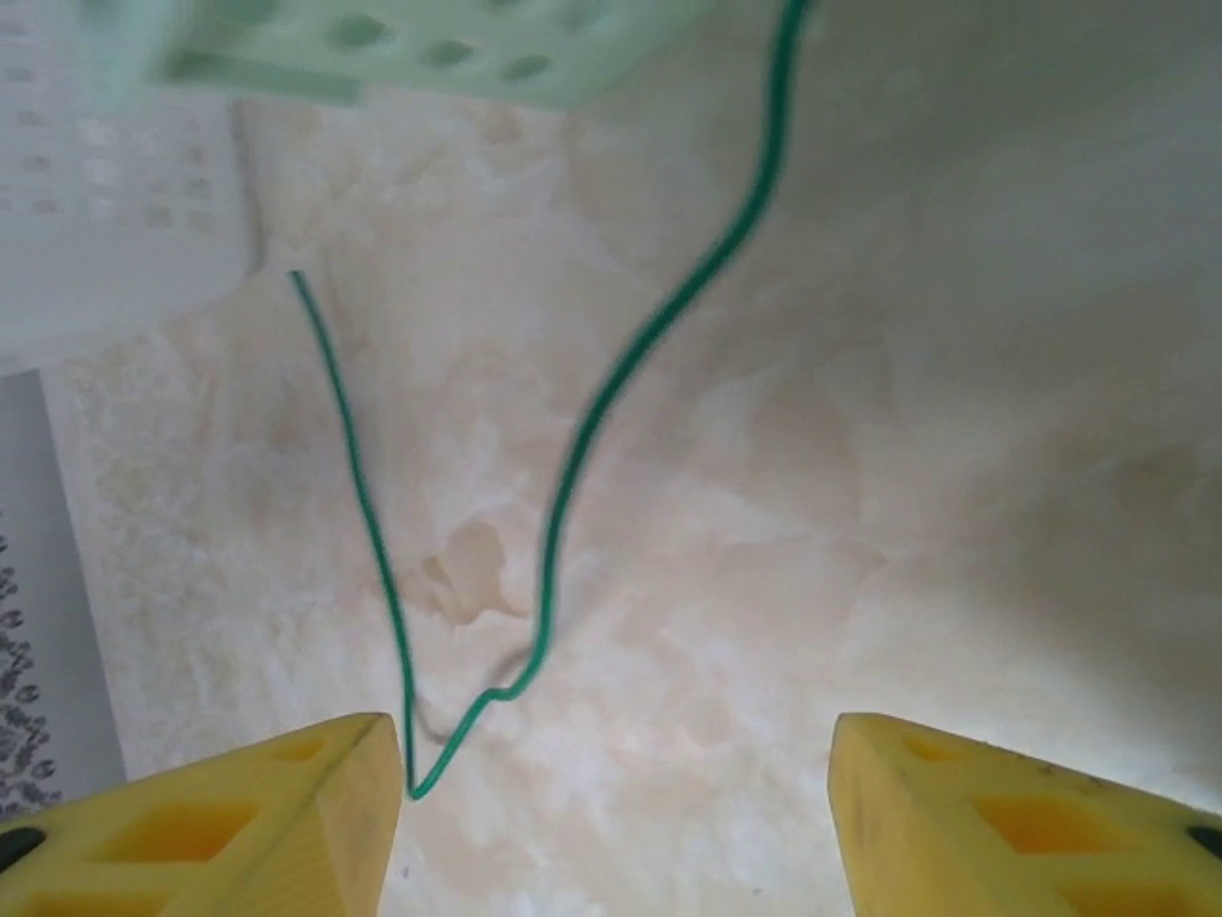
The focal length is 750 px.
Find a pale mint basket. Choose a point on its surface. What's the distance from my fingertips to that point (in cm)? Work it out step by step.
Where the fingertips would meet: at (616, 750), depth: about 9.3 cm
Pale mint basket: at (527, 52), depth: about 11.5 cm
Forward = object depth - fingertip depth = 11.5 - 9.3 = 2.2 cm
Right of the fingertips: about -1.4 cm
Down from the fingertips: about -9.9 cm
Distance = sqrt(forward^2 + right^2 + down^2) = sqrt(2.2^2 + (-1.4)^2 + (-9.9)^2) = 10.2 cm
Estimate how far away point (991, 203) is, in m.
0.100
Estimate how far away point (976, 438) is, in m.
0.106
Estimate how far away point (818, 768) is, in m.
0.132
